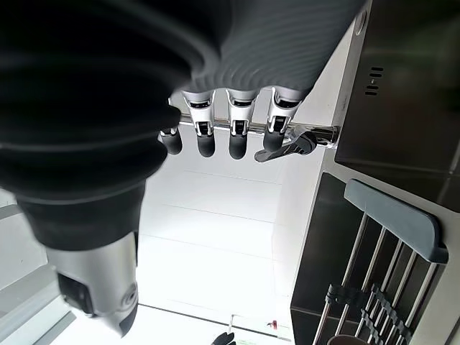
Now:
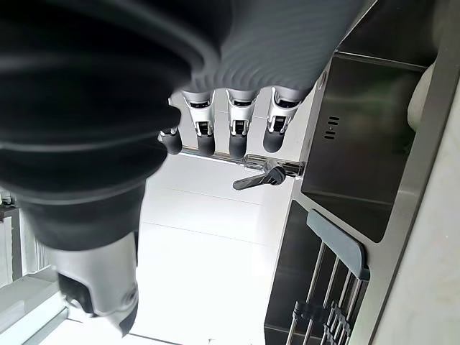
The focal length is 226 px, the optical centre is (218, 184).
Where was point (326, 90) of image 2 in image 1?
[366, 36]
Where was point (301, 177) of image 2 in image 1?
[335, 144]
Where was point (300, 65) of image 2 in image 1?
on the gripper
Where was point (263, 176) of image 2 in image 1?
[289, 144]
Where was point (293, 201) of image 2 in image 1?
[324, 174]
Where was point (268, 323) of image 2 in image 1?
[295, 305]
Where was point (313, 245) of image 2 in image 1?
[346, 223]
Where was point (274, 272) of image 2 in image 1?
[302, 252]
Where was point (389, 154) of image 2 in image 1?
[444, 112]
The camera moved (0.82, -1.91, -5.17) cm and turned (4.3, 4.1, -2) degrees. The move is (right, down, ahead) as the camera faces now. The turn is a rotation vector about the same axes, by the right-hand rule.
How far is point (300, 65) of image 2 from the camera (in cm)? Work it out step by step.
Same point in image 1: it moves with the camera, so can't triangulate
Depth by eye ~ 8.1 cm
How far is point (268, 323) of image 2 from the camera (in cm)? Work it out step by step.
Same point in image 1: (295, 305)
Lens distortion: small
Without the rotation = (295, 305) rotated by (-4.3, -4.1, 2) degrees = (276, 327)
Parallax in x = 276 - 268 = 8 px, too small to triangulate
Depth by eye ~ 62.1 cm
